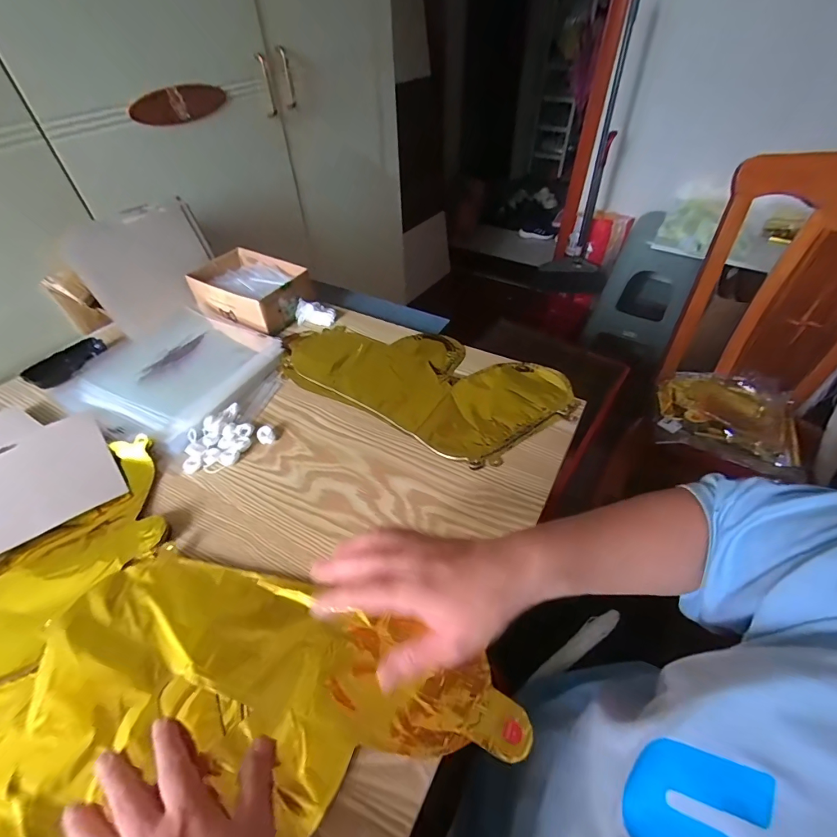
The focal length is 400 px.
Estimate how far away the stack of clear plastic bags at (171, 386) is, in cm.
60.5
